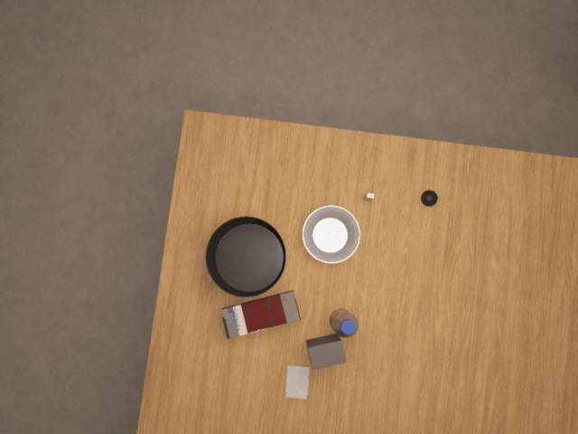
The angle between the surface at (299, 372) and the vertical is 89°.
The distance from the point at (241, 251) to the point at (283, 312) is 181 millimeters.
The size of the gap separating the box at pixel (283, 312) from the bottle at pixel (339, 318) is 69 millimeters.
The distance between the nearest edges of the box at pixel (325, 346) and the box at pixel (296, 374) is 15 millimeters.
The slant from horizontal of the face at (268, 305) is 0°.
